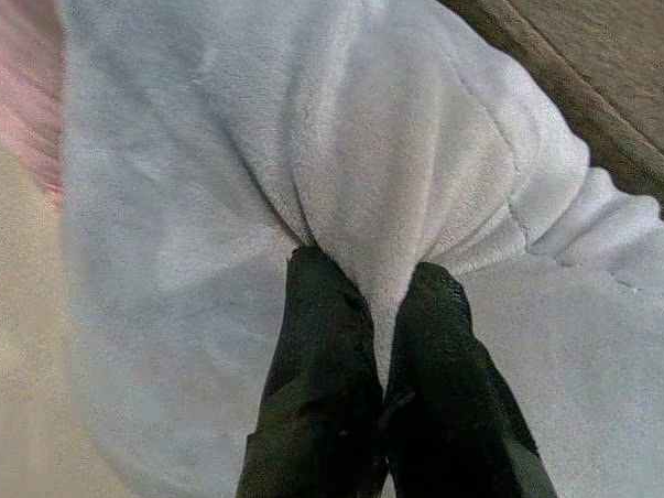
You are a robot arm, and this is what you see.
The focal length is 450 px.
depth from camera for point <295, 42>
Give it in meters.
Maybe 0.086 m.
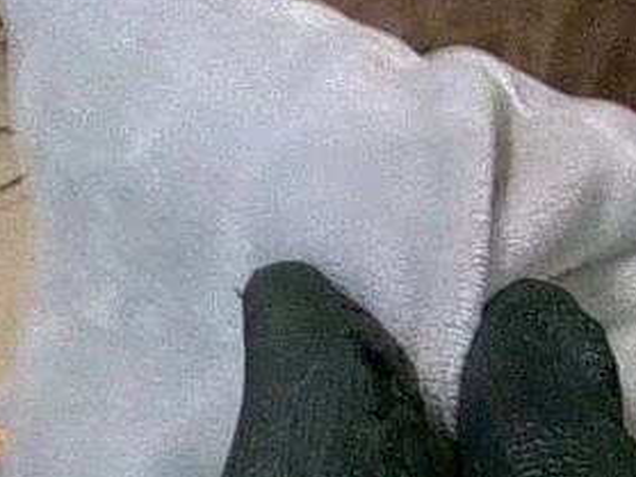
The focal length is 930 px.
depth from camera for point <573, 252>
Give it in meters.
Maybe 0.105 m.
